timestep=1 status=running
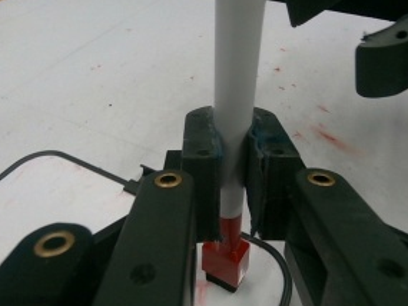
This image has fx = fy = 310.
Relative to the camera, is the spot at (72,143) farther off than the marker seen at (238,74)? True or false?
true

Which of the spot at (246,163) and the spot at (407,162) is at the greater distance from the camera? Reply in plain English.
The spot at (407,162), I'd say.

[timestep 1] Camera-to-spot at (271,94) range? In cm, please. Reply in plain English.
Close to 23.6cm.

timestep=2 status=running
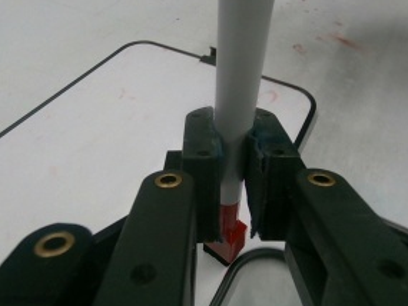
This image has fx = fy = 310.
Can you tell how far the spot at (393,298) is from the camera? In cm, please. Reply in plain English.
Roughly 4.4cm from the viewpoint.

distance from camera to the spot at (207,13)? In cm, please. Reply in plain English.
30.6cm or so.

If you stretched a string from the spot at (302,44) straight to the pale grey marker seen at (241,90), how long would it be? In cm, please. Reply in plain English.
Estimated: 21.4cm.

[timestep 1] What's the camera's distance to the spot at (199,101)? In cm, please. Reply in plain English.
It's roughly 22.9cm from the lens.

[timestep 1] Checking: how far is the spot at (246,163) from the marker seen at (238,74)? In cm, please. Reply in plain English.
approx 3.0cm

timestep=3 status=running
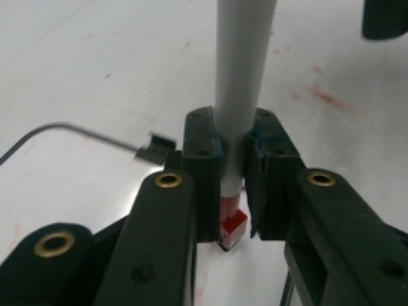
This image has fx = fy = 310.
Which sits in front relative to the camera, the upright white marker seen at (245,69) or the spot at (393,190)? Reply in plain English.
The upright white marker seen at (245,69) is closer.

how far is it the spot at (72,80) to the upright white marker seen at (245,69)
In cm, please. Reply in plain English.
Best guess: 17.7cm.

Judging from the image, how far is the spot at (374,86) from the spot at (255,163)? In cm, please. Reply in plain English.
I'd say 18.1cm.

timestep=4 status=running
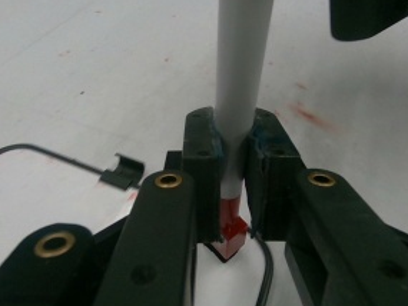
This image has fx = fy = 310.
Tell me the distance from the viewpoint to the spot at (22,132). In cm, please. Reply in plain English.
It's 18.9cm away.

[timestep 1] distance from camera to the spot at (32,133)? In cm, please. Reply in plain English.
Looks like 20.1cm.

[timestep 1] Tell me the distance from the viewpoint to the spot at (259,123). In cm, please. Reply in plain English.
The depth is 9.8cm.

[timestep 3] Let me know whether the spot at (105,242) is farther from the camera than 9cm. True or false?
false

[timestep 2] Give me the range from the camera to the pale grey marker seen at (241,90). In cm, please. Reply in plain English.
It's about 8.4cm away.

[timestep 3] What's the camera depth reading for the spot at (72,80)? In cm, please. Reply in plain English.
Maybe 21.8cm.

